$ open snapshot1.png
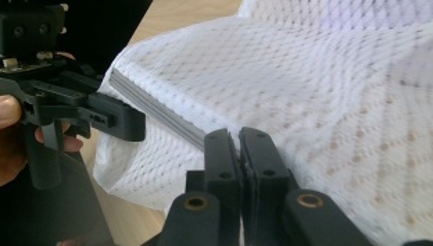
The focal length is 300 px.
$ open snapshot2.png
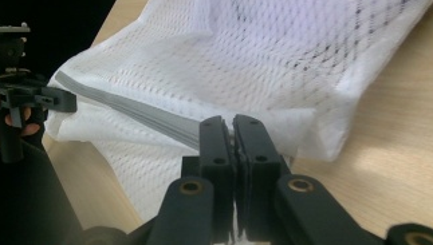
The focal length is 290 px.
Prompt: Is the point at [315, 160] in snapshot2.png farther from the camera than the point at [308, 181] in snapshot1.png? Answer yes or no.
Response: Yes

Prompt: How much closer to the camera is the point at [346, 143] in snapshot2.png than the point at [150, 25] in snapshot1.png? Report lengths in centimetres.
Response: 27.5

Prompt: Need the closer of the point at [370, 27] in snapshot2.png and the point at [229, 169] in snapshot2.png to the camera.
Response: point at [229, 169] in snapshot2.png

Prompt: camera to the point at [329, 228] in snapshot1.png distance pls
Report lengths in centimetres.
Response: 5.8

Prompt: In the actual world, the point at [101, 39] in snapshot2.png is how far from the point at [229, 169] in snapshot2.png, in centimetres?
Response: 52.9

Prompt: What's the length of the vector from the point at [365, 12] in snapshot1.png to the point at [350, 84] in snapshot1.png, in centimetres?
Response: 6.4

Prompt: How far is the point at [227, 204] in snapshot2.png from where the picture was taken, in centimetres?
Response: 7.9

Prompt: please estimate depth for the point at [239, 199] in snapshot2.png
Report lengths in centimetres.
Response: 8.4

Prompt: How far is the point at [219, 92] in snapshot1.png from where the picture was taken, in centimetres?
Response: 13.0

